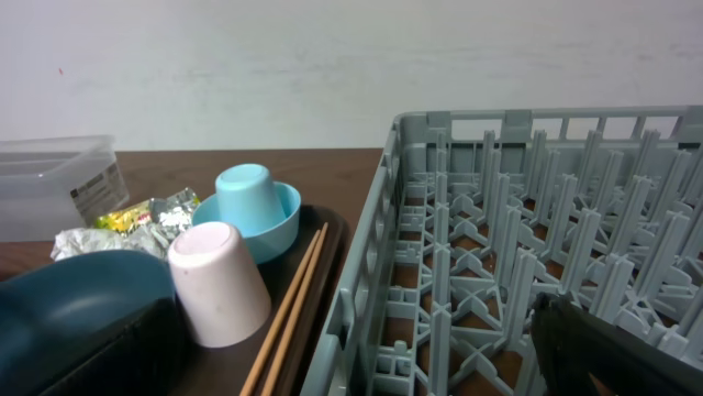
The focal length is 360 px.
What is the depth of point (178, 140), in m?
0.69
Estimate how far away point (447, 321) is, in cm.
19.7
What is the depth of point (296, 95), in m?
0.60
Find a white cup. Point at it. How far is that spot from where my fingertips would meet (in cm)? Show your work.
Where the fingertips would meet: pixel (347, 327), depth ≈ 9.5 cm
White cup: pixel (221, 287), depth ≈ 26.6 cm
Forward = object depth − fingertip depth = 26.6 − 9.5 = 17.1 cm
Right of the fingertips ≈ -9.5 cm
Down from the fingertips ≈ 3.3 cm
Total distance = √(forward² + right² + down²) = √(17.1² + (-9.5)² + 3.3²) = 19.8 cm
